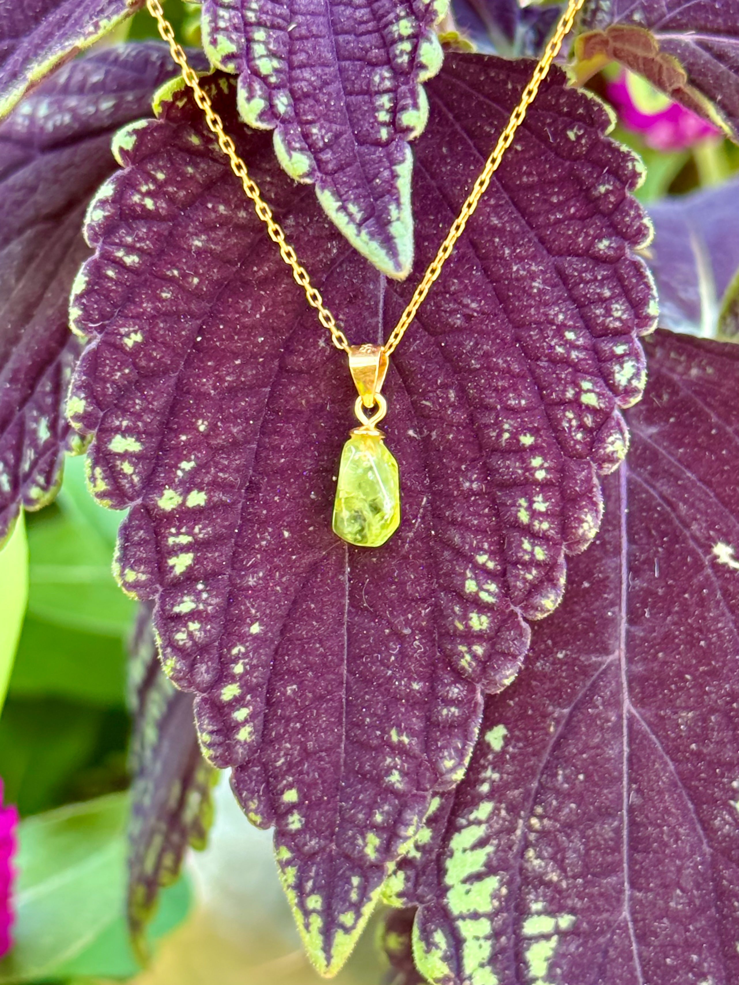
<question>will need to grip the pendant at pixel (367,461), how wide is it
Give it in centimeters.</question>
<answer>0.6 cm</answer>
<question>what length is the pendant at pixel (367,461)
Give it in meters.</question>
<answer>0.022 m</answer>
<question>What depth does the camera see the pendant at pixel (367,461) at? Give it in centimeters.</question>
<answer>15.6 cm</answer>
